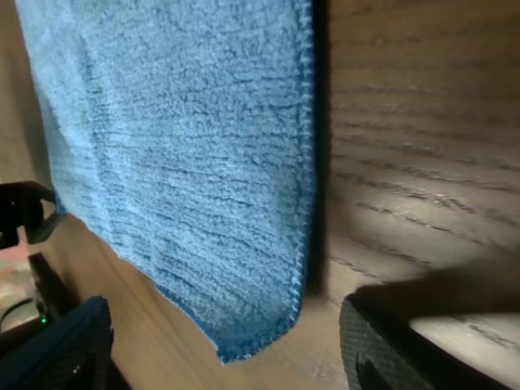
| remaining TCP advance to the cloth at (173, 80) | 0.061 m. |
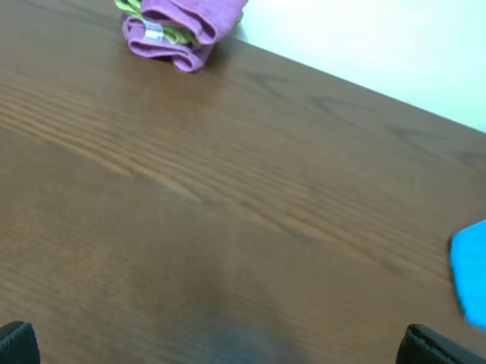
| remaining TCP advance to the purple cloth at (204, 9) | 0.394 m. |
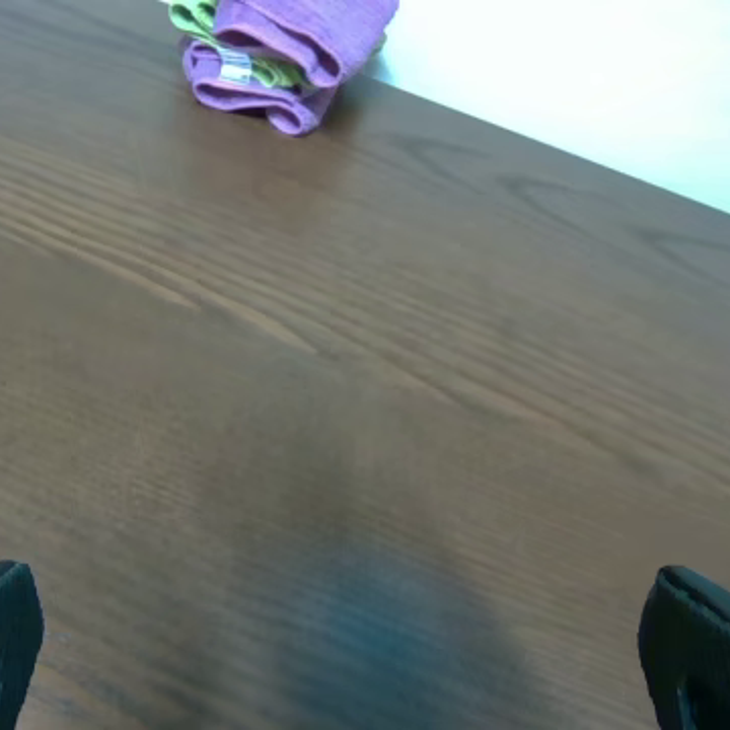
| remaining TCP advance to the purple cloth at (323, 33) | 0.389 m. |
